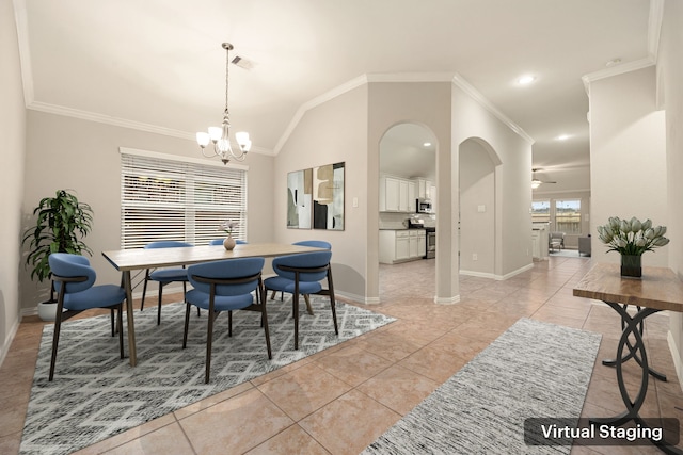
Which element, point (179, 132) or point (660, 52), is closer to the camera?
point (660, 52)

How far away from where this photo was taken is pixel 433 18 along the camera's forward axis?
2.66m

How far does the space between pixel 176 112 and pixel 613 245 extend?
496cm

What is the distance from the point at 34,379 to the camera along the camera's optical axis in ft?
6.23

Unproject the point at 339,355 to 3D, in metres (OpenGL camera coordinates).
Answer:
(-0.01, -1.00, -2.27)

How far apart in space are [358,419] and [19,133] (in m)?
4.03

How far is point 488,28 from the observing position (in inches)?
109

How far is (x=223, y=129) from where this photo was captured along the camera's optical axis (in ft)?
10.8

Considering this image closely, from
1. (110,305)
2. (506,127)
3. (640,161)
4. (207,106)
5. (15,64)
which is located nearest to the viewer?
(110,305)

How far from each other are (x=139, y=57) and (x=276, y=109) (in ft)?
5.91

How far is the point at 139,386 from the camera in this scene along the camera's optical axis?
1.82 metres

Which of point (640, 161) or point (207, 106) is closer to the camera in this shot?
point (640, 161)

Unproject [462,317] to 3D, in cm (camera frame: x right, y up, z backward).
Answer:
(132, -98, -315)

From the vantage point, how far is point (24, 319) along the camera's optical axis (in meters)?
3.13

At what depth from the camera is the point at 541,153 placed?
7.92m

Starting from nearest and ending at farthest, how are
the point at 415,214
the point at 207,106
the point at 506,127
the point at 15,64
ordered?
1. the point at 15,64
2. the point at 207,106
3. the point at 506,127
4. the point at 415,214

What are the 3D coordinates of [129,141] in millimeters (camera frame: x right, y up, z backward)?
(-2915, 1190, -3982)

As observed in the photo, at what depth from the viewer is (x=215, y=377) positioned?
193 centimetres

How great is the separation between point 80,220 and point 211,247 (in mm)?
1679

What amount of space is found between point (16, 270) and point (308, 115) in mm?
3893

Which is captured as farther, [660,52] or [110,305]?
[660,52]

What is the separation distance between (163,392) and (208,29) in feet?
10.1

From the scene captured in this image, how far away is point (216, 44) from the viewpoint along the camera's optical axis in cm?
301
